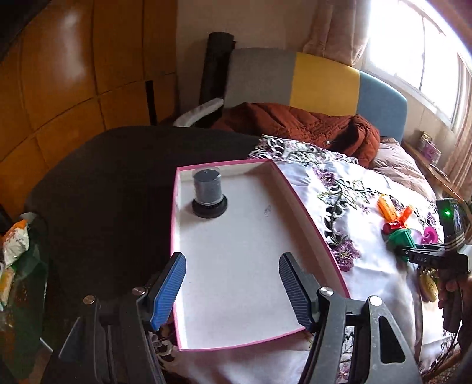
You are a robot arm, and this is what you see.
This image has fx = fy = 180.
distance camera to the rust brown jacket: 0.58 m
